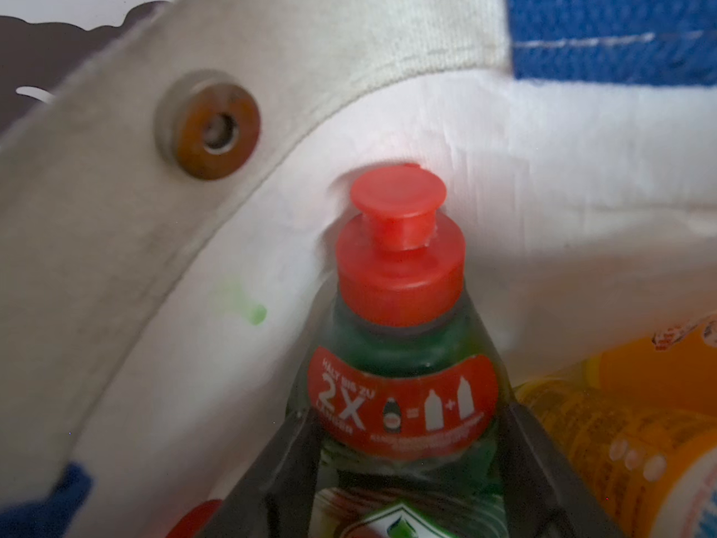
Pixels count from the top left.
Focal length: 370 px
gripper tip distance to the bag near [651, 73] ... 4 inches
